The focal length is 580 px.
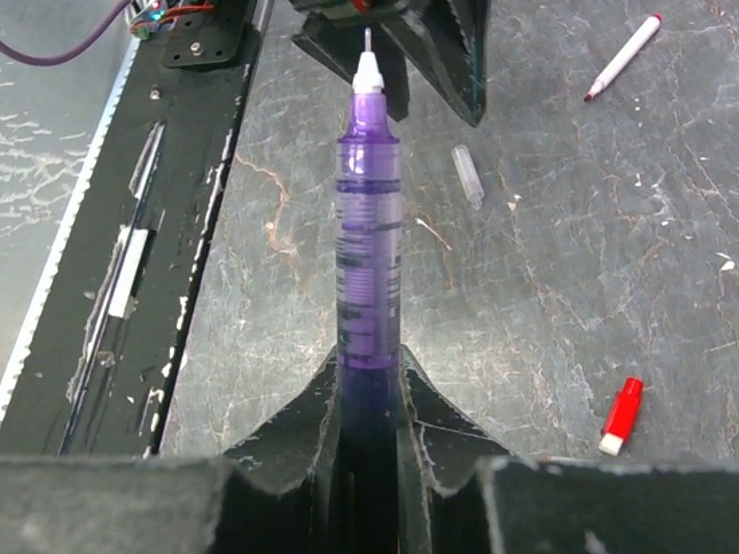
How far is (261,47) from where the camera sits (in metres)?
0.50

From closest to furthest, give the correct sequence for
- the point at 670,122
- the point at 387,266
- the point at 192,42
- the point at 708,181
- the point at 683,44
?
the point at 387,266 → the point at 708,181 → the point at 670,122 → the point at 683,44 → the point at 192,42

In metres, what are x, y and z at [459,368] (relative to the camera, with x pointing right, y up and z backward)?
(0.052, -0.053, -0.333)

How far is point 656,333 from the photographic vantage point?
0.32 m

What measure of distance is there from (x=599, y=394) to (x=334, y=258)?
0.599 ft

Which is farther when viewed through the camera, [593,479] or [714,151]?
[714,151]

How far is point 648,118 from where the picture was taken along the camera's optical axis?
379 millimetres

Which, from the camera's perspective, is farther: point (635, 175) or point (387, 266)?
point (635, 175)

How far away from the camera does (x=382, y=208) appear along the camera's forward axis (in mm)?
88

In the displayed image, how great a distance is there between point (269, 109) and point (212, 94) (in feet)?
0.19

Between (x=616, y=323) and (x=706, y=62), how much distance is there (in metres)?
0.20

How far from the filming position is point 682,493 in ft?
0.11

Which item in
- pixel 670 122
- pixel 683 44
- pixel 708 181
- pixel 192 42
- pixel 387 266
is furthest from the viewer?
pixel 192 42

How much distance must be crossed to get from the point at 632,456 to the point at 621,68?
0.859ft

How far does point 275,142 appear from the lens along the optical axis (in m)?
0.44

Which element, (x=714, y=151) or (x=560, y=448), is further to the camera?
(x=714, y=151)

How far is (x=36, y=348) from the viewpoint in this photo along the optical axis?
404 mm

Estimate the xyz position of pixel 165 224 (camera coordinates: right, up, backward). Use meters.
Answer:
(-0.151, 0.039, -0.431)

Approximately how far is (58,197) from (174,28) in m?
0.18

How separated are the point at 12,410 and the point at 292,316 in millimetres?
200

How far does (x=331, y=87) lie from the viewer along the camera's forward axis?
455 millimetres

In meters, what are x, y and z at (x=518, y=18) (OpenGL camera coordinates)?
(0.114, 0.198, -0.444)

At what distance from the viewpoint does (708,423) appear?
0.29 metres
